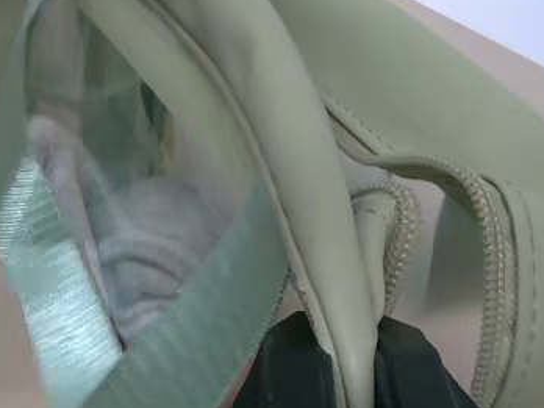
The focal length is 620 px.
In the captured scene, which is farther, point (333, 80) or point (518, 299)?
point (333, 80)

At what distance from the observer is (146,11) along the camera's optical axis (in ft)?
0.40

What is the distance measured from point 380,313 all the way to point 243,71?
1.73 inches

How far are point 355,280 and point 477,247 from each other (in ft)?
0.08

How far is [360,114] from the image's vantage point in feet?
0.39

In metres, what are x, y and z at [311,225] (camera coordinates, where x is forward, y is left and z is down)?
(0.084, -0.005, 0.003)

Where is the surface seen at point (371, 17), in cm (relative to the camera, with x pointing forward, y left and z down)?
(12.6, -2.0, -3.7)

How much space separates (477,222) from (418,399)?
0.04 meters

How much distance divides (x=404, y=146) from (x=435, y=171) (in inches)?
0.52

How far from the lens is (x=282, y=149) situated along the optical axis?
0.295 feet

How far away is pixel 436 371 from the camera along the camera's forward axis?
0.07 meters

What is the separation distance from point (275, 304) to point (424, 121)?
46mm

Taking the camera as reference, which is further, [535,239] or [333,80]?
[333,80]

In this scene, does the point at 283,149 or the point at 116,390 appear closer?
the point at 283,149

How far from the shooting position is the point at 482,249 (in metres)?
0.09

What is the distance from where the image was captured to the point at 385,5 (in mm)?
128

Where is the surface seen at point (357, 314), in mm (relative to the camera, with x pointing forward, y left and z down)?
(78, -11, 14)

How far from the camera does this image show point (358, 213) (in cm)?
9.4

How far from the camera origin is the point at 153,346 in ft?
0.36

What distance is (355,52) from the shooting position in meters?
0.12

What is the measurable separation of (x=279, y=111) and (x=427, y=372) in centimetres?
4.3
